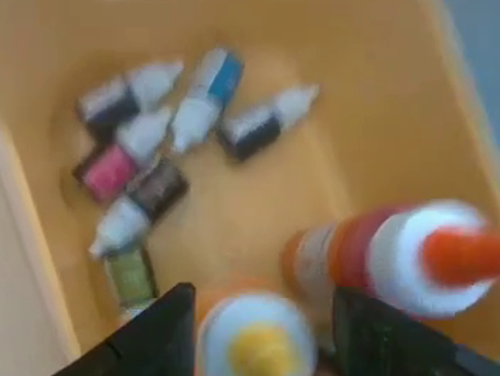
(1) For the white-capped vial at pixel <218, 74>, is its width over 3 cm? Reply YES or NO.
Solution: NO
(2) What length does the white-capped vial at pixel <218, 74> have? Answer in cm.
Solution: 5.0 cm
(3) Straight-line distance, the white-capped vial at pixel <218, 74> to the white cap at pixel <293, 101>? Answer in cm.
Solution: 3.5 cm
